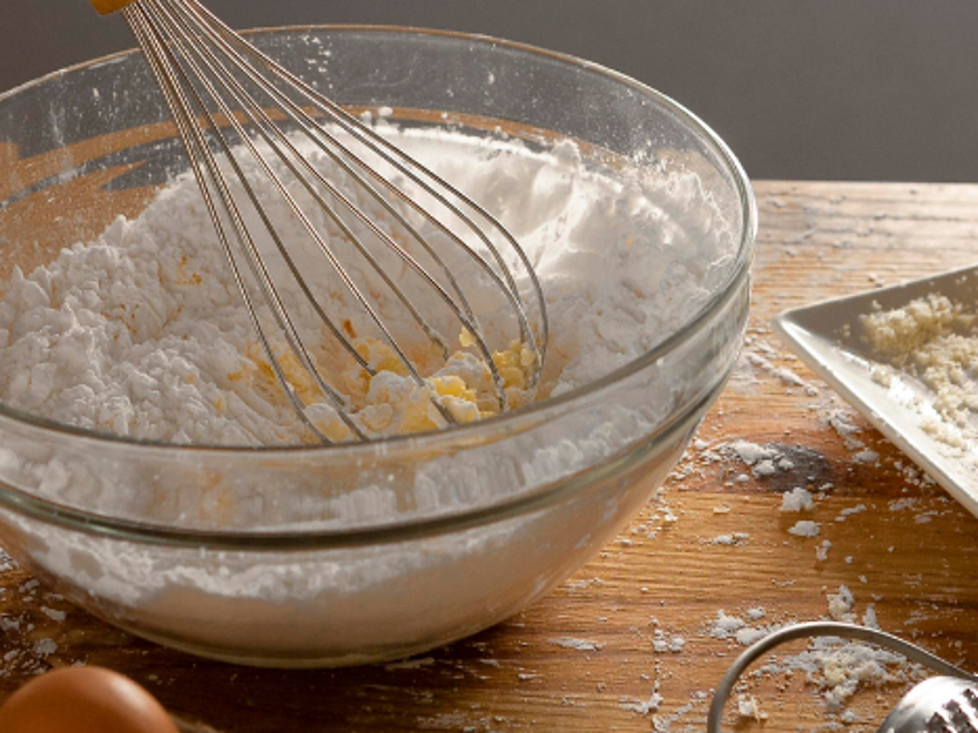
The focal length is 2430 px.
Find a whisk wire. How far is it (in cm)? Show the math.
Pixel: (341, 202)
Endpoints: (133, 7), (508, 406)
Size in the image = √((508 - 133)² + (406 - 7)²) = 548 px
Actual size ≈ 13.8 cm
Depth = focal length · actual size / size in the image = 2430 · 13.8 / 548 = 61.2 cm
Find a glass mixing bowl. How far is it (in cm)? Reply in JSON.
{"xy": [290, 503], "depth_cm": 50.1}
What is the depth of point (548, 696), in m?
0.561
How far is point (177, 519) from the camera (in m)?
0.505
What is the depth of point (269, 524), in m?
0.503
